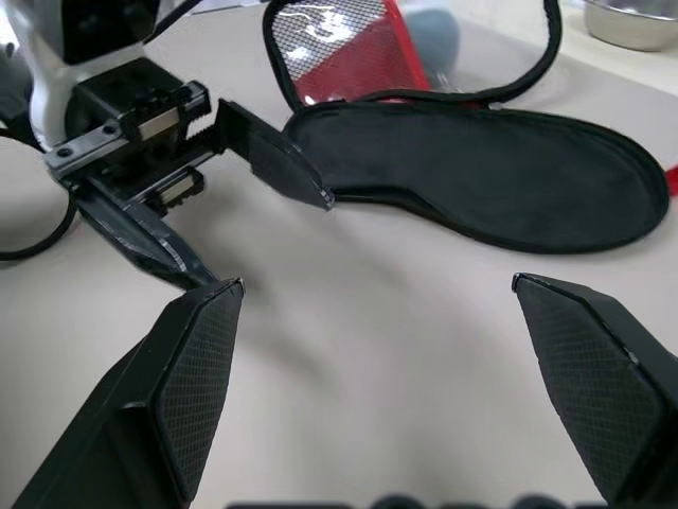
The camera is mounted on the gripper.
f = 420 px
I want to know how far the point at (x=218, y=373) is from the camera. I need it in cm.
approximately 8.7 cm
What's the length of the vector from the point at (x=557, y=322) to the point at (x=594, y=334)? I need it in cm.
approximately 1.4 cm
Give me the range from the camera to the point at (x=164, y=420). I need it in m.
approximately 0.062 m
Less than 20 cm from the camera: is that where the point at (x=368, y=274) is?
no
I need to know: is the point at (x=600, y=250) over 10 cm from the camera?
yes
